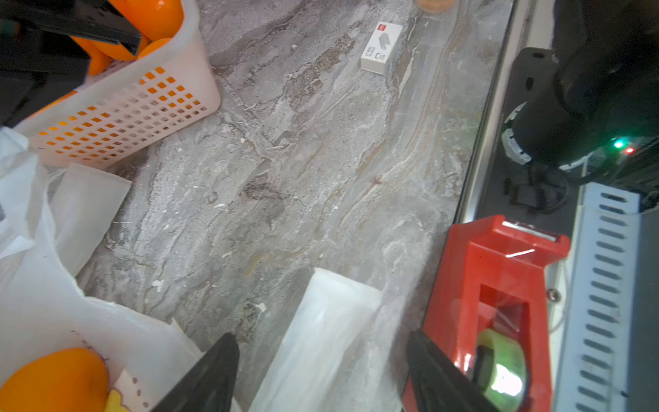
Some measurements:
In cm, what are the coordinates of the red tape dispenser in a camera-aligned frame (x right, y down, z forward) whose origin is the gripper's fingertip point?
(12.2, -0.7, 6.4)

